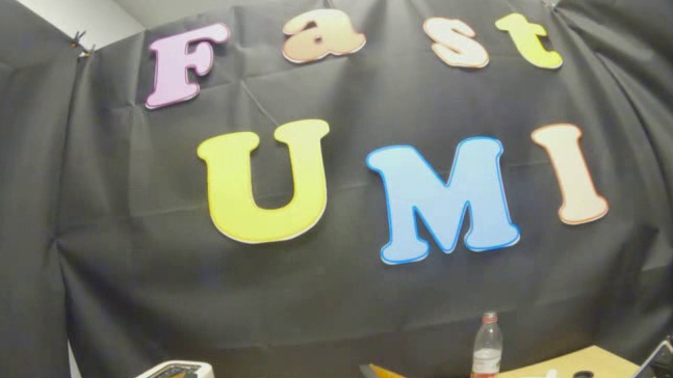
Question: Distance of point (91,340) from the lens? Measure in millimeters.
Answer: Looks like 696 millimeters.

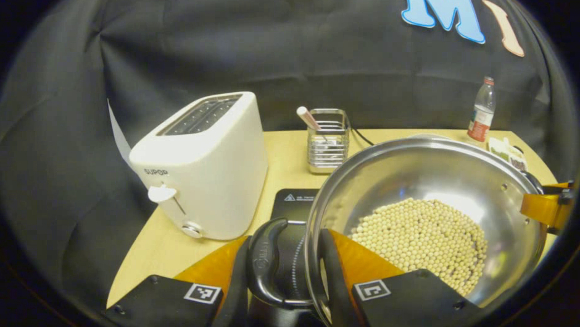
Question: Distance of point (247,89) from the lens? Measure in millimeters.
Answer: Looks like 472 millimeters.

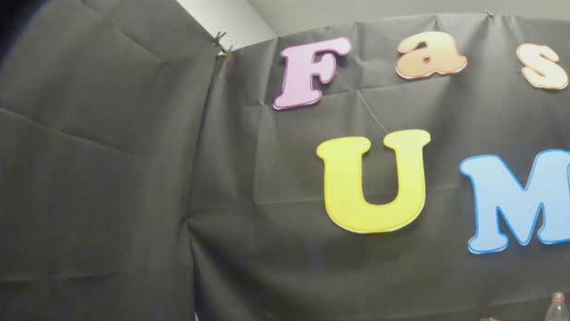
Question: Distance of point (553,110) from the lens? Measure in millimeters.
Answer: Looks like 682 millimeters.

